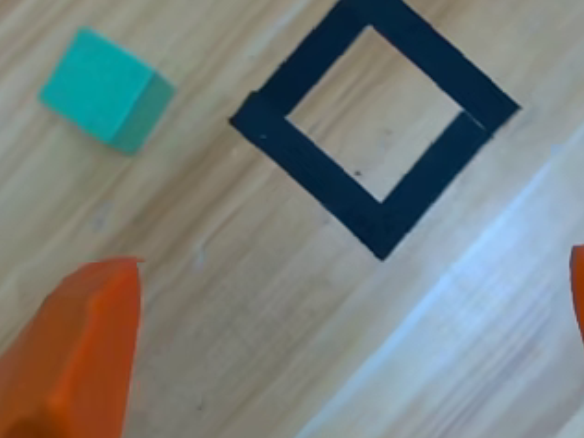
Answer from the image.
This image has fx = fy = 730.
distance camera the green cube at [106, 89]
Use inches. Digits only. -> 12.7
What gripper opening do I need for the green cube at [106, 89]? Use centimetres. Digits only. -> 5.1
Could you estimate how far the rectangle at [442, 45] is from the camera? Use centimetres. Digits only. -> 35.8
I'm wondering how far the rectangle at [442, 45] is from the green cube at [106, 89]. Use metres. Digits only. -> 0.162
